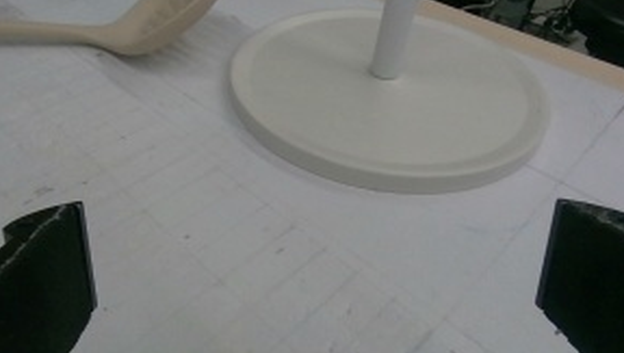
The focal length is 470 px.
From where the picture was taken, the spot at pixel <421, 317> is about 197 mm away.
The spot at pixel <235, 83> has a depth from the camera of 300 mm.
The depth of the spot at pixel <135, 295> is 190 mm.
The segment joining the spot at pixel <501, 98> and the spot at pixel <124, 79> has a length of 248 mm.
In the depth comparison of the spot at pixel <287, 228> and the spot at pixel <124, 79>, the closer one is the spot at pixel <287, 228>.
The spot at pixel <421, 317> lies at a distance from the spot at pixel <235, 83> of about 183 mm.
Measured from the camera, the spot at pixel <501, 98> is 311 mm away.
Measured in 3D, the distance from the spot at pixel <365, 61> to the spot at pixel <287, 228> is 158 mm.
